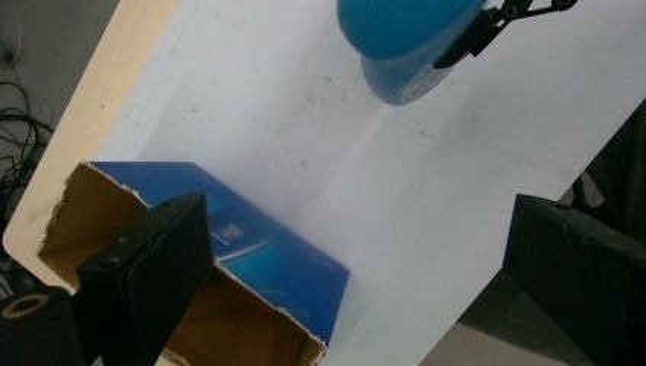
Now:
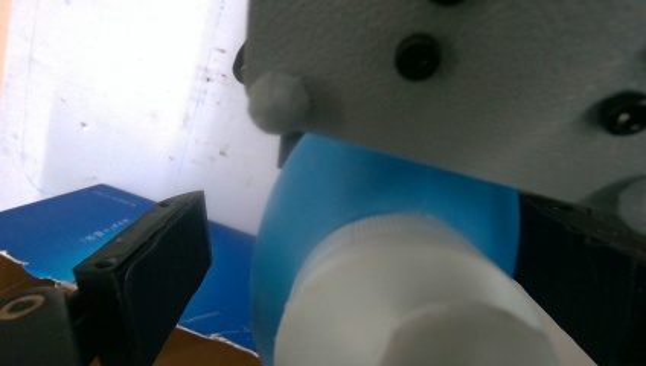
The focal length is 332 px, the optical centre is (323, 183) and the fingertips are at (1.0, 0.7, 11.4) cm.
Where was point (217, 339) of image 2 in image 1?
[283, 313]
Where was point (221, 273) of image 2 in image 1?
[279, 260]
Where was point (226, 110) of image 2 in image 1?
[317, 129]
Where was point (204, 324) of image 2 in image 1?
[274, 297]
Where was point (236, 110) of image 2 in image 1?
[328, 130]
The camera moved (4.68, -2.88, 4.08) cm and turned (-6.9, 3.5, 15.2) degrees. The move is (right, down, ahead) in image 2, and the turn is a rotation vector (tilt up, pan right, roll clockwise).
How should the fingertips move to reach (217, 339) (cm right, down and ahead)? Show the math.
Match in image 1: (283, 313)
Lens distortion: small
With the camera's turn undone = (283, 313) rotated by (6.9, -3.5, -15.2) degrees = (294, 278)
Parallax in x = 294 - 217 = 77 px
Pixels from centre = 294 - 323 = -29 px
Depth = (focal length × move right - pixels from centre × move ahead) / parallax = (332 × 4.68 - (-29) × 4.08) / 77 = (1553.76 - (-118.32)) / 77 = 1672.08 / 77 = 21.7 cm
Right of the camera = (x - centre x) × depth / focal length = (217 - 323) × 21.7 / 332 = -6.9 cm
Down from the camera = (y - centre y) × depth / focal length = (339 - 183) × 21.7 / 332 = 10.2 cm
Offset = (right, down, depth) - fingertips = (-6.9, 10.2, 21.7) - (1.0, 0.7, 11.4) = (-7.9, 9.5, 10.3) cm
Between the fingers? no
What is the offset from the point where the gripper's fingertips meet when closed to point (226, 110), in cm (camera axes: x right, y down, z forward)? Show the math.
Match in image 1: (317, 129)
Lens distortion: small
With the camera's turn undone = (317, 129) rotated by (6.9, -3.5, -15.2) degrees = (277, 93)
Parallax in x = 277 - 226 = 51 px
Pixels from centre = 277 - 323 = -46 px
Depth = (focal length × move right - pixels from centre × move ahead) / parallax = (332 × 4.68 - (-46) × 4.08) / 51 = (1553.76 - (-187.68)) / 51 = 1741.44 / 51 = 34.1 cm
Right of the camera = (x - centre x) × depth / focal length = (226 - 323) × 34.1 / 332 = -10.0 cm
Down from the camera = (y - centre y) × depth / focal length = (110 - 183) × 34.1 / 332 = -7.5 cm
Offset = (right, down, depth) - fingertips = (-10.0, -7.5, 34.1) - (1.0, 0.7, 11.4) = (-11.0, -8.2, 22.7) cm
Between the fingers? no
